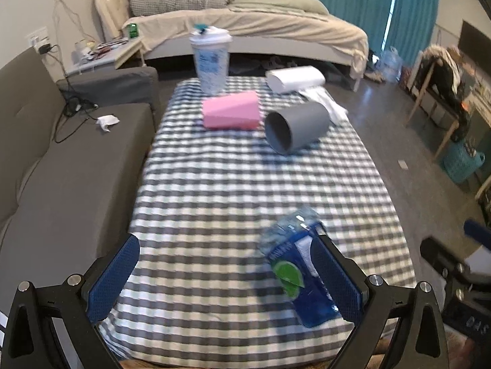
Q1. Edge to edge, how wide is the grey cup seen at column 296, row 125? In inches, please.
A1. From the image, the width of the grey cup seen at column 296, row 125 is estimated at 2.7 in.

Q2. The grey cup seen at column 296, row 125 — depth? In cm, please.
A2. From the viewpoint of this photo, the grey cup seen at column 296, row 125 is 28.0 cm away.

